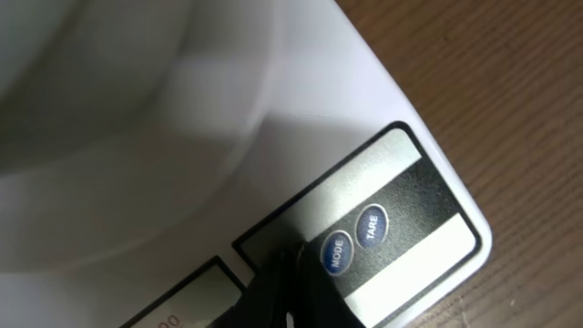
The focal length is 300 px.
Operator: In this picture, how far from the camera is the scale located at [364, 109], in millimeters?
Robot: Roughly 95 mm.
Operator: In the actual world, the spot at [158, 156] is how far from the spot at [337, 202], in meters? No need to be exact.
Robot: Roughly 0.06 m.
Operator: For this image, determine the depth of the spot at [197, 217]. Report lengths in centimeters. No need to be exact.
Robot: Roughly 9 cm.
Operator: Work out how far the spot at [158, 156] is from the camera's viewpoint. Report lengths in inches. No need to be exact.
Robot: Roughly 3 in.
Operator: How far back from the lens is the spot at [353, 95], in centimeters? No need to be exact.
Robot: Roughly 9 cm.
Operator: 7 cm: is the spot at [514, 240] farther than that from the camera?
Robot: Yes.
